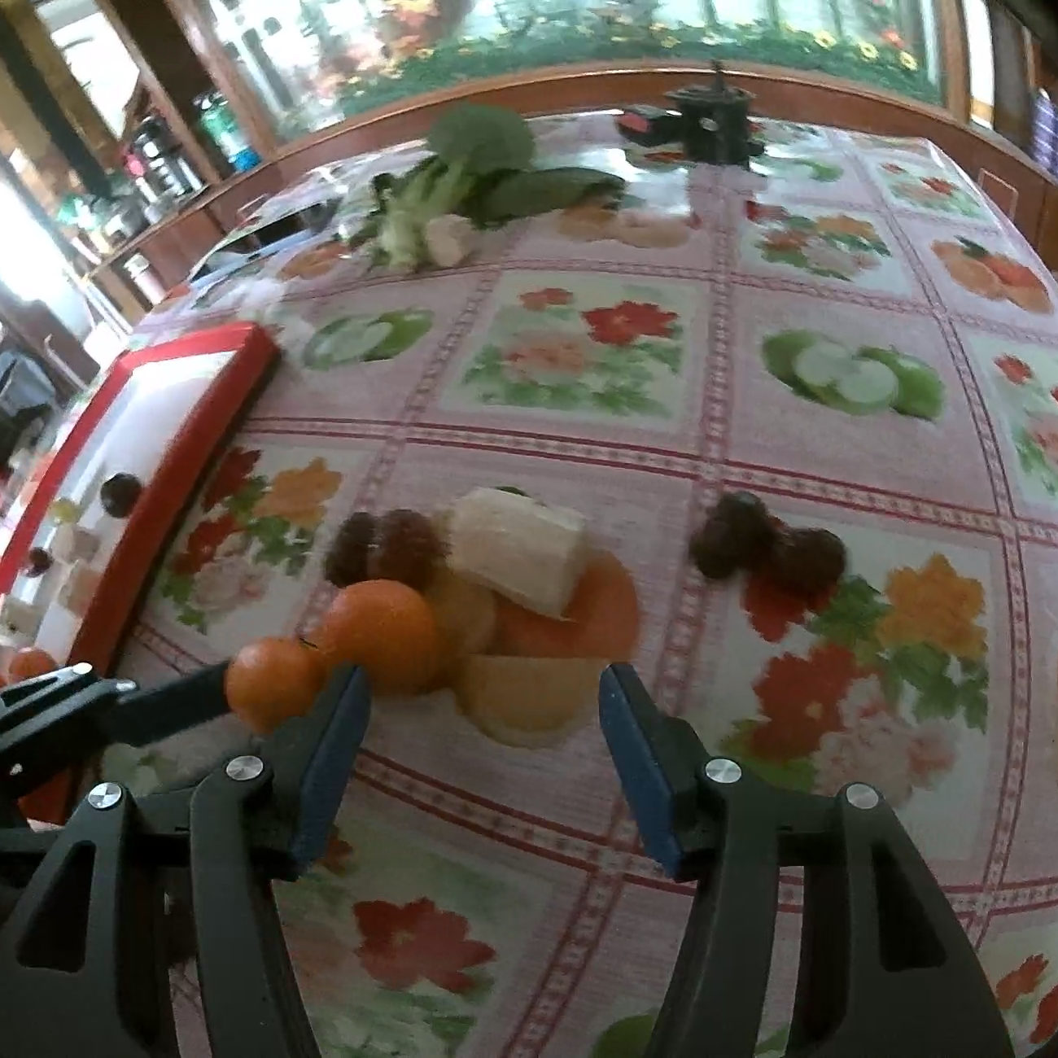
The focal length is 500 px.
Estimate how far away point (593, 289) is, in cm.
21.5
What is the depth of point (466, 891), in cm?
11.3
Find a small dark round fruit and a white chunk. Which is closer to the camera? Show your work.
Small dark round fruit: at (348, 553), depth ~ 16.2 cm
White chunk: at (515, 545), depth ~ 13.2 cm
Comparison: 13.2 < 16.2
Closer: white chunk
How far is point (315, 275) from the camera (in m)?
0.322
